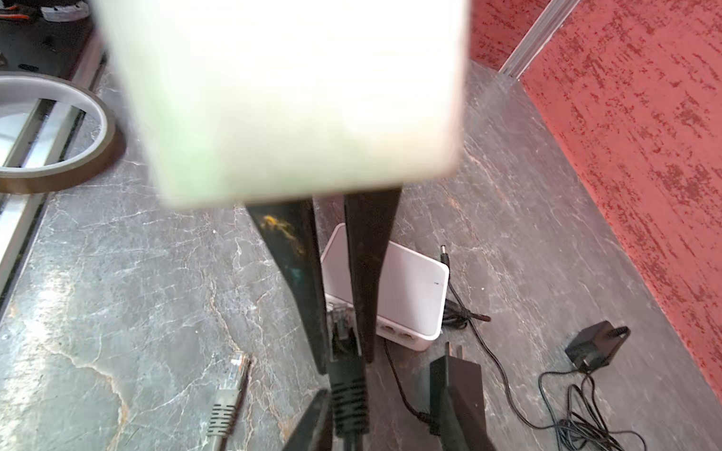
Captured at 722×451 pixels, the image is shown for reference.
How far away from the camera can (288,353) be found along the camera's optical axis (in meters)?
0.23

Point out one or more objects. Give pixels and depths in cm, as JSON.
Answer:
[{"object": "switch", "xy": [406, 289], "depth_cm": 25.3}]

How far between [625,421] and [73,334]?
47.1cm

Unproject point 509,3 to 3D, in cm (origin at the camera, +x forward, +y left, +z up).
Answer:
(66.4, -31.9, 44.6)

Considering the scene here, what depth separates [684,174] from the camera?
461 millimetres

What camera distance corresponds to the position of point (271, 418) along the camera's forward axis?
20.4 cm

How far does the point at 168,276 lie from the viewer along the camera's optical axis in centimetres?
22.6

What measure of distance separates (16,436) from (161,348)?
0.207ft

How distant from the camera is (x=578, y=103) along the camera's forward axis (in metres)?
0.63

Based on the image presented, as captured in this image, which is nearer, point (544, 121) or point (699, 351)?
point (699, 351)

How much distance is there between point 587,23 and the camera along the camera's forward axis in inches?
24.60

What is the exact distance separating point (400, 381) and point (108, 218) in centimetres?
23.6

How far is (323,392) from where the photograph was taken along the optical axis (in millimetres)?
90

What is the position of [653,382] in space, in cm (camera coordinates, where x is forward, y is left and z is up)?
(35.9, -35.1, -17.6)

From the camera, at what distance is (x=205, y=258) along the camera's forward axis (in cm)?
24.2

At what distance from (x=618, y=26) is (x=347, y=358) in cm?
77.7

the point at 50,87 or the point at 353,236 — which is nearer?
the point at 353,236

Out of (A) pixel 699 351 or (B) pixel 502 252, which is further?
(A) pixel 699 351
